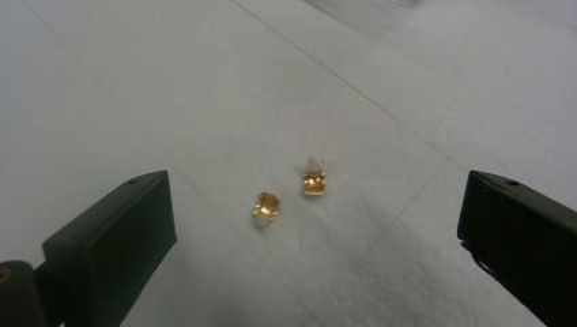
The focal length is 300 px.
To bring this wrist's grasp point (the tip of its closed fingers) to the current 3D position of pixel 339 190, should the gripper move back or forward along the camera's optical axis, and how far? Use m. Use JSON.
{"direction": "forward", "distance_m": 0.023}

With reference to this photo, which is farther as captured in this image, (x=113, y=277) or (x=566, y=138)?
(x=566, y=138)

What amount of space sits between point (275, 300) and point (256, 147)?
2.71 inches

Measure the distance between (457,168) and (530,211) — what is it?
0.072 meters

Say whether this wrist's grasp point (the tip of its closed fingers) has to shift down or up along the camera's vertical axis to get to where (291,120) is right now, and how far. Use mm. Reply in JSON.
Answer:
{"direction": "up", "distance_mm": 28}

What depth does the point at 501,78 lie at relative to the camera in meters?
0.152

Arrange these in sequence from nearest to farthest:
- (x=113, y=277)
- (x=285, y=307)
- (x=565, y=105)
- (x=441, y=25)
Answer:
(x=113, y=277), (x=285, y=307), (x=565, y=105), (x=441, y=25)

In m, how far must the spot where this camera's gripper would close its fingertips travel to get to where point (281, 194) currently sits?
0.028

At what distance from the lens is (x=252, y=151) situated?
0.473 feet

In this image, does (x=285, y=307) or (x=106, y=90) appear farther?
(x=106, y=90)

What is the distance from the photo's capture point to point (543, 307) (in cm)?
6.7

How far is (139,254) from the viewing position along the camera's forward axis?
74mm

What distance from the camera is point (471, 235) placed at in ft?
0.283

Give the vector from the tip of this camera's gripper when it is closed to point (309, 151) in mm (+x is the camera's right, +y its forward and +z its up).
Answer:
(2, 30, 12)

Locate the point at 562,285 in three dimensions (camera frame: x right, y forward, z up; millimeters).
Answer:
(58, 63, -26)

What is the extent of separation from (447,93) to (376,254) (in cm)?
9.0

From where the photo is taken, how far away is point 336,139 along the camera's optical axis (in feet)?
0.473

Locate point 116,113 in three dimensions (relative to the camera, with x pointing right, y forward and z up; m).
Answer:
(-0.092, 0.157, 0.026)

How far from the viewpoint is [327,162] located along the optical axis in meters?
0.140

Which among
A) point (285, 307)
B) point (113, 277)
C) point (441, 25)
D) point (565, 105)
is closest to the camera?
point (113, 277)

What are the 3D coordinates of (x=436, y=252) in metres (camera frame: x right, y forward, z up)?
(0.062, 0.123, -0.038)

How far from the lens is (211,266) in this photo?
0.415 feet

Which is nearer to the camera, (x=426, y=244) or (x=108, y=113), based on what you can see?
(x=426, y=244)

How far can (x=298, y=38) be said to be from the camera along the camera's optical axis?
16.8cm

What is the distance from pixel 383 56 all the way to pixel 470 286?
118 millimetres

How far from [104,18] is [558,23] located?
26.5 centimetres

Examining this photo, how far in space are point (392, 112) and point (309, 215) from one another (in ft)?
0.220
